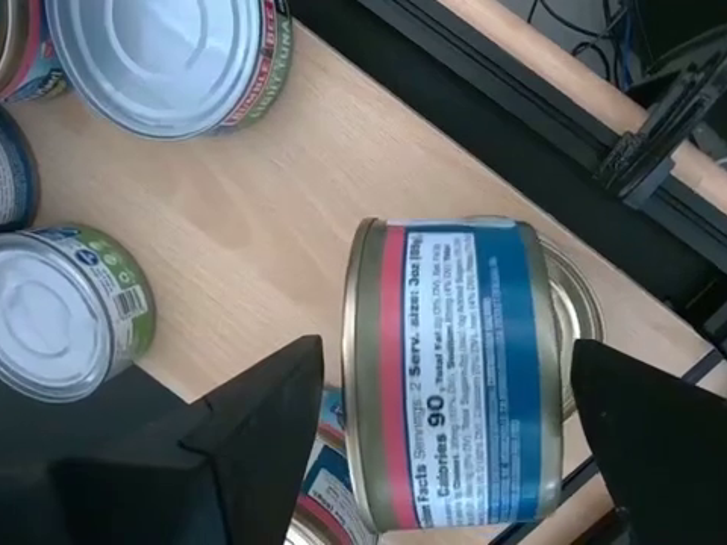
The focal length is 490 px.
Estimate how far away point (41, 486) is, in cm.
3.3
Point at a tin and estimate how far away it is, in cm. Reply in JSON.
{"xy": [55, 297], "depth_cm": 22.4}
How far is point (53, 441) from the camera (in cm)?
35.9
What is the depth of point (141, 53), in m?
0.183
